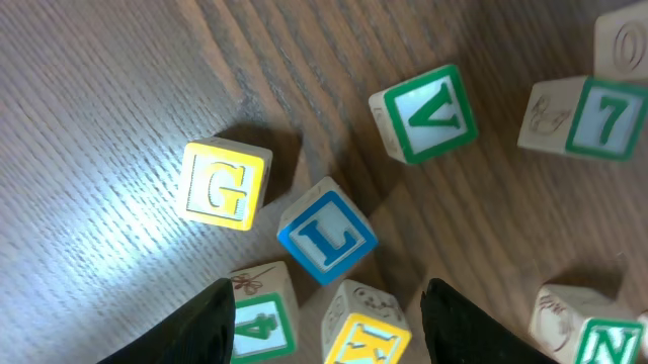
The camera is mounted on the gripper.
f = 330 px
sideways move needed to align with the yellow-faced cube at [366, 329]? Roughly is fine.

2 centimetres to the right

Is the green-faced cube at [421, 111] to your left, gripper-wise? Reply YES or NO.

NO

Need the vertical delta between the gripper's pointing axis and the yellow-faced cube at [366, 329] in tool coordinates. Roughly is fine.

5 centimetres down

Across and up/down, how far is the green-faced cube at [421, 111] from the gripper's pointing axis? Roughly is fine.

4 centimetres to the right and 4 centimetres up

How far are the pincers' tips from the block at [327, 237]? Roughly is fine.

4 centimetres

